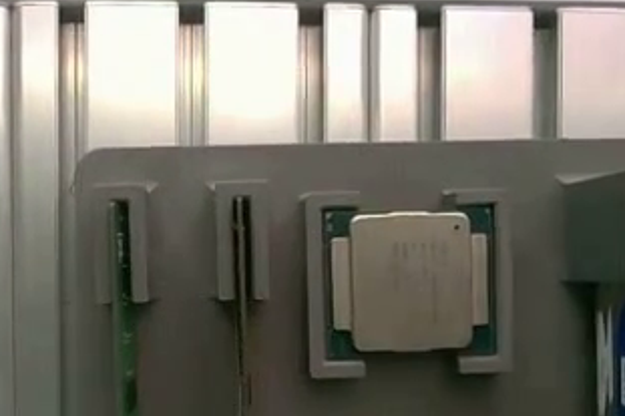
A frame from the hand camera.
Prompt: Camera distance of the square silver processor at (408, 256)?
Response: 24.5 centimeters

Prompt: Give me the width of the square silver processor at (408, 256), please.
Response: 3.9 centimeters

